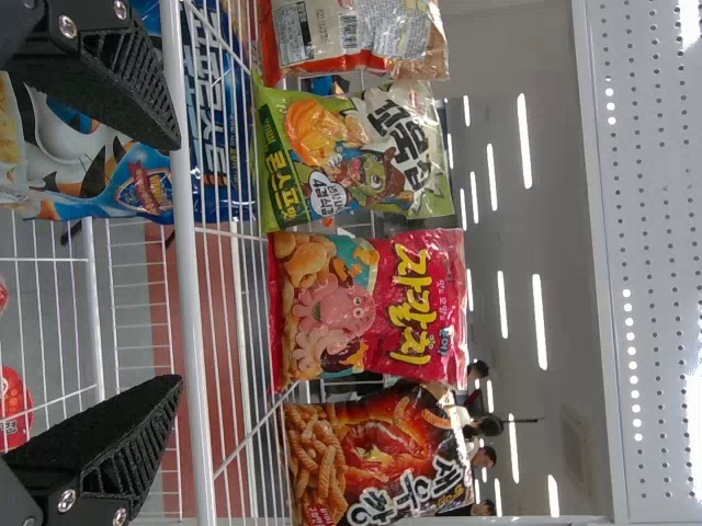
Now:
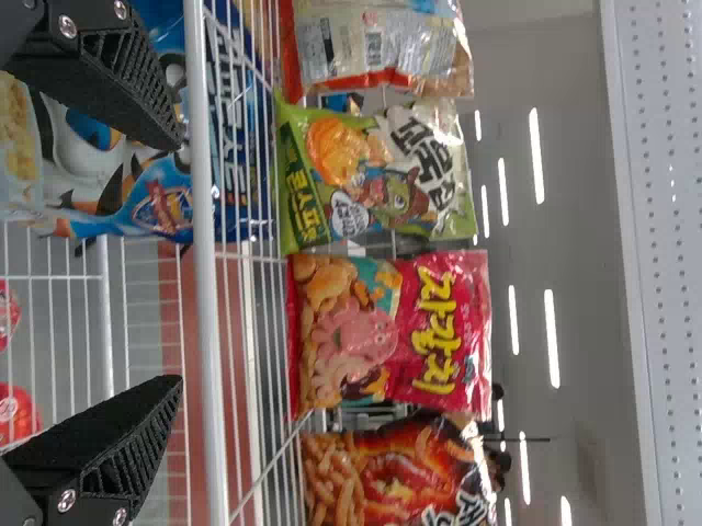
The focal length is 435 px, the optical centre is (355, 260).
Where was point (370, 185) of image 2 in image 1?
[347, 165]
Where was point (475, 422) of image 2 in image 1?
[452, 392]
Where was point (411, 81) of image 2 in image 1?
[388, 64]
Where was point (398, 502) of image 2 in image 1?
[378, 467]
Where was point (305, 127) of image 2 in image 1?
[283, 109]
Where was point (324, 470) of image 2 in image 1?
[306, 439]
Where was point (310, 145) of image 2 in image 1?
[289, 126]
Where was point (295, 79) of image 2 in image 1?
[273, 62]
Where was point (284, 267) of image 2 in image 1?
[265, 246]
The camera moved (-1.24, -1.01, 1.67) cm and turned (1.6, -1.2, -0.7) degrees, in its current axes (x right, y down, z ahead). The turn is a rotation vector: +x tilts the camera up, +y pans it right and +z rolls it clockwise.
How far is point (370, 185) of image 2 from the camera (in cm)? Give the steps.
In image 1: (347, 165)
Lens distortion: small
With the camera's turn undone = (347, 165) rotated by (-1.6, 1.2, 0.7) degrees = (357, 178)
Parallax in x = 357 - 370 = -13 px
Pixels from centre = 357 - 355 = 2 px
Depth = (focal length × move right - pixels from centre × move ahead) / parallax = (435 × (-1.24) - 2 × 1.67) / (-13) = (-539.4 - 3.34) / (-13) = -542.74 / (-13) = 41.7 cm
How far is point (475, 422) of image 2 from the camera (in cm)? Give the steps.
In image 1: (452, 392)
Lens distortion: small
With the camera's turn undone = (452, 392) rotated by (-1.6, 1.2, 0.7) degrees = (461, 407)
Parallax in y = 407 - 422 = -15 px
Pixels from centre = 407 - 260 = 147 px
Depth = (focal length × move down - pixels from centre × move ahead) / parallax = (435 × (-1.01) - 147 × 1.67) / (-15) = (-439.35 - 245.49) / (-15) = -684.84 / (-15) = 45.7 cm
